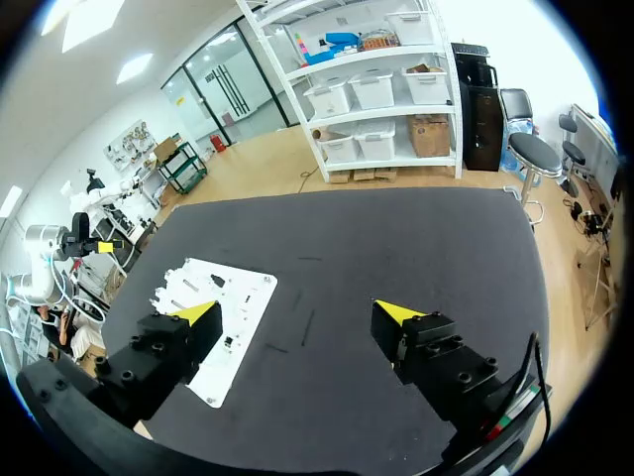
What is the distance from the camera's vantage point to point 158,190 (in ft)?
9.340

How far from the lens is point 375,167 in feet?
4.654

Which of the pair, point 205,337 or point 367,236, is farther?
point 367,236

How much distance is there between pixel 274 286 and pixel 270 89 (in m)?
3.164

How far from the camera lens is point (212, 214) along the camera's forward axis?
0.619m

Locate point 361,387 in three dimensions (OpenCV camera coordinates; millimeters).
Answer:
(68, 190, 199)

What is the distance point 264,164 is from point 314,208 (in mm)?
2100

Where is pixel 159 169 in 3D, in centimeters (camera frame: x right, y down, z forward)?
(-226.2, -97.7, 258.4)

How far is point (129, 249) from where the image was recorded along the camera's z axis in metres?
2.000

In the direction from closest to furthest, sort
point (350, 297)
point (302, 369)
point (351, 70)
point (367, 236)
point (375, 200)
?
point (302, 369), point (350, 297), point (367, 236), point (375, 200), point (351, 70)

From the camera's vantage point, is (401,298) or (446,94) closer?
(401,298)

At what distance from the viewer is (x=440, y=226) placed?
0.984ft

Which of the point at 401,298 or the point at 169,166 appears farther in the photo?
the point at 169,166

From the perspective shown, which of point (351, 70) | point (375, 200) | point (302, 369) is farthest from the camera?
point (351, 70)

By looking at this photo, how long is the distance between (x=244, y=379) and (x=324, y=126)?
148.5cm

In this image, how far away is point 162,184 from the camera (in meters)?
2.915

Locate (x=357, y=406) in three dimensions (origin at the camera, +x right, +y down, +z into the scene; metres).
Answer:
(0.062, 0.210, 0.182)

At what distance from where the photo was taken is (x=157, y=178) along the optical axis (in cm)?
289.1

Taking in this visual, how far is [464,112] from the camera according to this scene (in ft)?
2.959

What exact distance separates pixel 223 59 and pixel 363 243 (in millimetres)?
3605

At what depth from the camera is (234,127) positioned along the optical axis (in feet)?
10.647

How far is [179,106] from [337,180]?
3610 millimetres

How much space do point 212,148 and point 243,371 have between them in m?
4.181
